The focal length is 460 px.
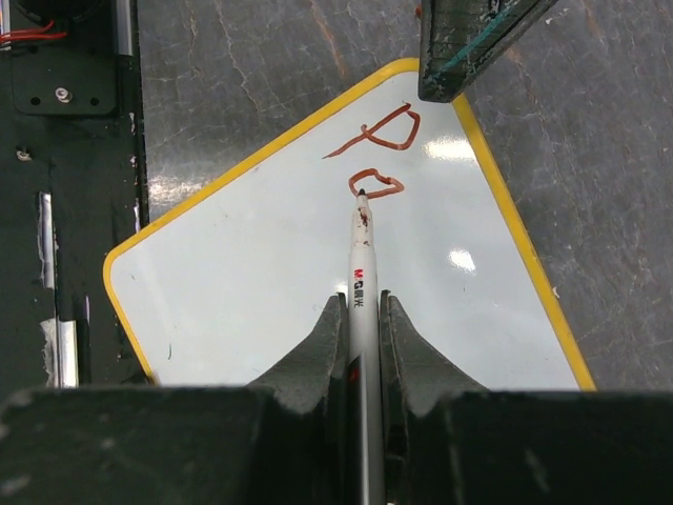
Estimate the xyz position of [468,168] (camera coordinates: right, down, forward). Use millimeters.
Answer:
(58, -36, 195)

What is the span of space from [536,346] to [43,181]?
361mm

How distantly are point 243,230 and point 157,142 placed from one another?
0.536 feet

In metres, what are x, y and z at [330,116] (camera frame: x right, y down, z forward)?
(-0.002, -0.065, 0.219)

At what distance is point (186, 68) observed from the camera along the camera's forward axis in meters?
0.38

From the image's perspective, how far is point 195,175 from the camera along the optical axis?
1.236 feet

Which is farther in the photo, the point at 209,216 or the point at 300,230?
the point at 209,216

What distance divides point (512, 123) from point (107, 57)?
349 mm

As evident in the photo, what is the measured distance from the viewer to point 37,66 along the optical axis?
35.7cm

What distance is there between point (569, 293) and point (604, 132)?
166mm

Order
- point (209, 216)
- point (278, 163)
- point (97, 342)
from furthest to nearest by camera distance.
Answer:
point (97, 342), point (209, 216), point (278, 163)

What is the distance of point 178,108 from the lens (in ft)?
1.25

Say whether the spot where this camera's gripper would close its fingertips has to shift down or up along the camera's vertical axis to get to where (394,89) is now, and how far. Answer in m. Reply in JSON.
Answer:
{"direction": "up", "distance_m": 0.090}

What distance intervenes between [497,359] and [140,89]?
340mm

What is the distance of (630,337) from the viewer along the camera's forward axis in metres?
0.42

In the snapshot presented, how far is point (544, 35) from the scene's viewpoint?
1.413 feet

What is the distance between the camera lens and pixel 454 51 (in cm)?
15.0

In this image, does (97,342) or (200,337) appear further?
(97,342)

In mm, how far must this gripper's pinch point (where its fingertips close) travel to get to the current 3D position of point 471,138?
92

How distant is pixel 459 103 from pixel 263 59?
0.829 ft

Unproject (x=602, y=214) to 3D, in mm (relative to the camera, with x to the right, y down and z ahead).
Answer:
(260, -38, 425)

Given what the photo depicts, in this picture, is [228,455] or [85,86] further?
[85,86]

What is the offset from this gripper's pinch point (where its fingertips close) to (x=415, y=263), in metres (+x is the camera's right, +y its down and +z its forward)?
(0.028, -0.012, 0.069)

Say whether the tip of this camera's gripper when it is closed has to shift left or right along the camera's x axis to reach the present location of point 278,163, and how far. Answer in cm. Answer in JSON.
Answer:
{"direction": "left", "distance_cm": 4.0}

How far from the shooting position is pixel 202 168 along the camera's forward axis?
37.8 cm

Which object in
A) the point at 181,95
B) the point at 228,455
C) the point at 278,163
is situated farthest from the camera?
the point at 181,95

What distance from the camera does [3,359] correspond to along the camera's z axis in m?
0.34
